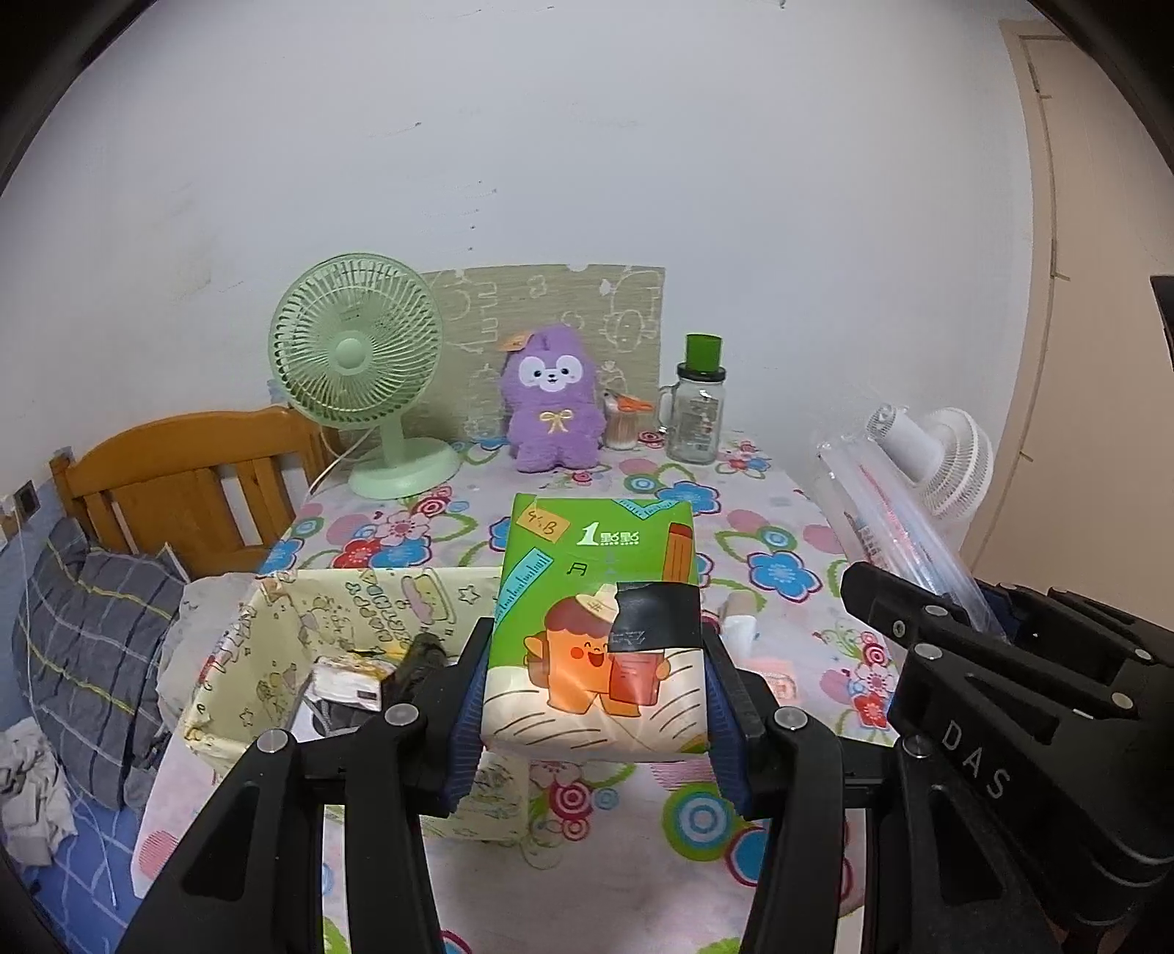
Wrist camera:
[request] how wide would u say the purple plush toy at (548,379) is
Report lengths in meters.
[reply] about 0.123 m
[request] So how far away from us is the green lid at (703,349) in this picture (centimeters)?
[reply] about 58.1 cm
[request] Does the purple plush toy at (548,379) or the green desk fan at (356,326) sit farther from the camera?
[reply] the purple plush toy
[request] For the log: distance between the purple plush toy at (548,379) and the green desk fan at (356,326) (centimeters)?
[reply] about 27.8 cm
